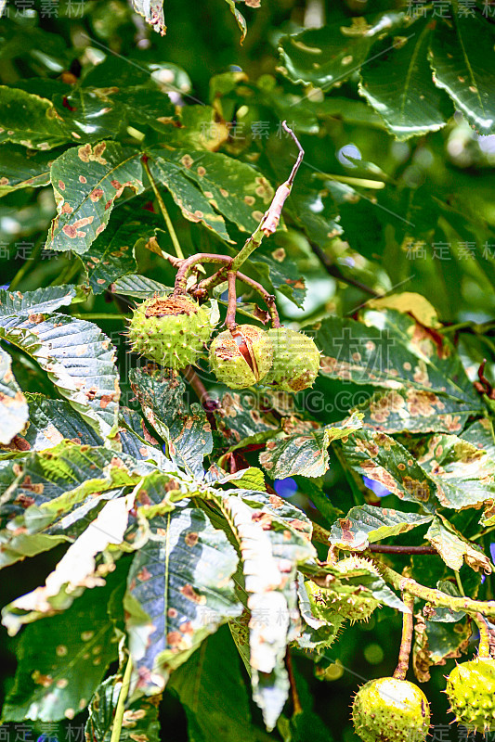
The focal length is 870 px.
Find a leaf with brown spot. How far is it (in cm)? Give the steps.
Pixel: (177, 594)
Endpoints: (148, 692), (201, 512)
Size in pixels = sqrt((201 - 148)**2 + (692 - 512)**2) = 188 px
Actual size ~ 9.3 cm
Depth = focal length * actual size / size in pixels = 870 * 9.3 / 188 = 43.0 cm
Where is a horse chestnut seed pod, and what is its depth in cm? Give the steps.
Pixel: (170, 330)
Endpoints: (129, 329), (211, 331)
Size in pixels = sqrt((211 - 129)**2 + (331 - 329)**2) = 82 px
Actual size ~ 5.2 cm
Depth = focal length * actual size / size in pixels = 870 * 5.2 / 82 = 55.2 cm
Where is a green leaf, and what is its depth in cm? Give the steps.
Pixel: (269, 586)
Endpoints: (266, 493), (273, 725)
Size in pixels = sqrt((273 - 266)**2 + (725 - 493)**2) = 232 px
Actual size ~ 11.5 cm
Depth = focal length * actual size / size in pixels = 870 * 11.5 / 232 = 43.1 cm
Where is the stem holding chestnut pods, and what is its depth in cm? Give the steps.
Pixel: (241, 255)
Endpoints: (204, 298), (303, 149)
Size in pixels = sqrt((303 - 204)**2 + (298 - 149)**2) = 179 px
Actual size ~ 11.6 cm
Depth = focal length * actual size / size in pixels = 870 * 11.6 / 179 = 56.4 cm
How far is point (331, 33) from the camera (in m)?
0.71
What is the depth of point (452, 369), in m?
0.75
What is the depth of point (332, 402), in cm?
73.3
